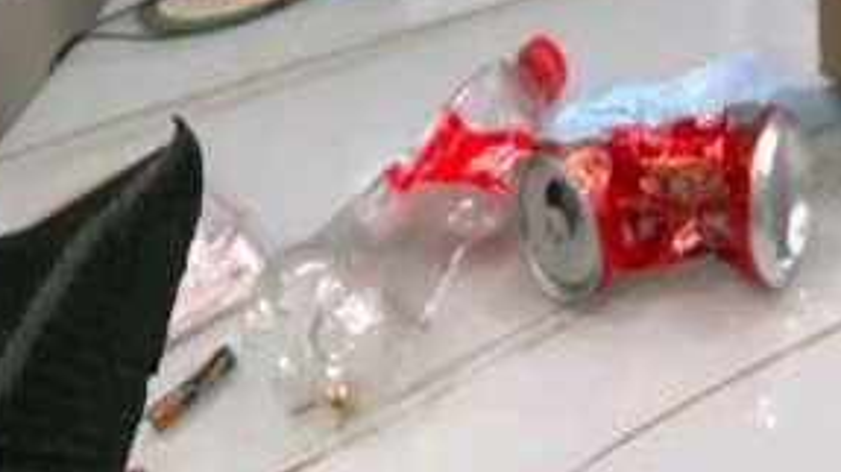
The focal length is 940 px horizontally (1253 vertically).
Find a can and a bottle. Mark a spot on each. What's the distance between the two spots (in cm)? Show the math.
Can: pixel (640, 197), depth ≈ 42.3 cm
Bottle: pixel (347, 294), depth ≈ 38.6 cm
Offset across the image ≈ 12.8 cm
Depth offset = 42.3 - 38.6 = 3.7 cm
Total distance = √(offset across the image² + depth offset²) = √(12.8² + 3.7²) = 13.3 cm
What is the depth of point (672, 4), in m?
0.658
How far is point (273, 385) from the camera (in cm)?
42.3
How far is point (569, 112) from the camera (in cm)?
52.9
